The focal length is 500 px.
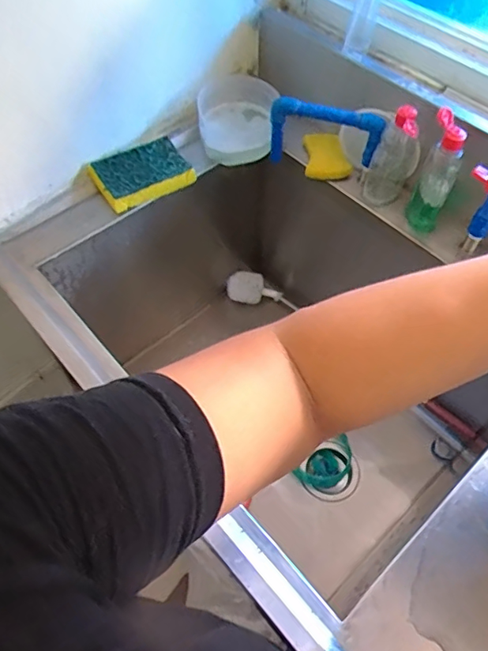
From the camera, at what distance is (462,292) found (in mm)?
285

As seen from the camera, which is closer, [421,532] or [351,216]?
[421,532]

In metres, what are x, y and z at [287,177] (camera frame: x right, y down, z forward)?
(0.090, -0.303, 1.027)

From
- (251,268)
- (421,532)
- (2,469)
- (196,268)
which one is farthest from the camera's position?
(251,268)

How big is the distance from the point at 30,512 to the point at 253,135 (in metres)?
0.819

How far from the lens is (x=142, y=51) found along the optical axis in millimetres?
813

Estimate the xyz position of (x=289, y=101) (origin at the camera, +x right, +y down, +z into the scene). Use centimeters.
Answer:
(6.7, -33.3, 74.6)

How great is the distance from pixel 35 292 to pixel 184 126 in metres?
0.388

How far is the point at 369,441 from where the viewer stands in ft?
3.245

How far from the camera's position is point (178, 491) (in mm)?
218

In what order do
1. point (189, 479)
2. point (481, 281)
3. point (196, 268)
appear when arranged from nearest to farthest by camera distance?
1. point (189, 479)
2. point (481, 281)
3. point (196, 268)

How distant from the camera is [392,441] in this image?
98.7 centimetres

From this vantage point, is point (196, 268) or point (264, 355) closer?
point (264, 355)

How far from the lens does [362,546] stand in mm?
890

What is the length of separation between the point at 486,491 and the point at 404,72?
2.120 feet

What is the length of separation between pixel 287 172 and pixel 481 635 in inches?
32.27

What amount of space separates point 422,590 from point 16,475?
46.7 cm

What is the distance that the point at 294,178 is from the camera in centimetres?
104.7

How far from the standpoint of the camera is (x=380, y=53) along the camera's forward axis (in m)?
0.809

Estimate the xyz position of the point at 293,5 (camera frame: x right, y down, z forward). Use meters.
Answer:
(0.087, -0.562, 0.880)

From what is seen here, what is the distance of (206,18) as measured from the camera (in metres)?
0.912

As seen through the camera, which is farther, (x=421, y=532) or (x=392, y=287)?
(x=421, y=532)

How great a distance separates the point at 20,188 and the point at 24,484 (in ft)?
2.017
